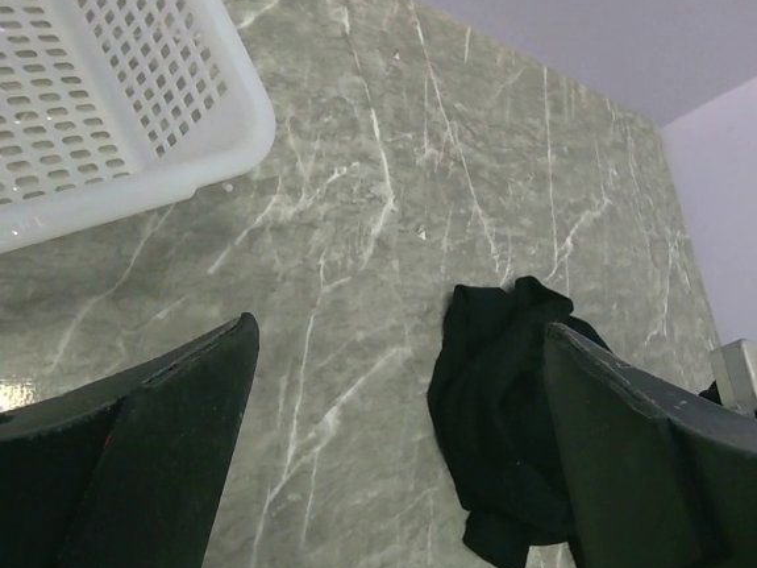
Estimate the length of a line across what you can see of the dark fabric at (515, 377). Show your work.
Real size ≈ 25.2 cm
Edges: (483, 558), (534, 278)
Size in the image = sqrt((534 - 483)^2 + (558 - 278)^2) = 285 px
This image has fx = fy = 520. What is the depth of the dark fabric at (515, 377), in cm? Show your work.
Distance from the camera = focal length * real size / size in the image = 520 * 25.2 / 285 = 46.0 cm
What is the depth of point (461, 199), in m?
0.52
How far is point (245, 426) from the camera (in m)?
0.33
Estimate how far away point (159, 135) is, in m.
0.32
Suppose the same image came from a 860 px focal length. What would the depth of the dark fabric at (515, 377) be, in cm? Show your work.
Distance from the camera = focal length * real size / size in the image = 860 * 25.2 / 285 = 76.0 cm
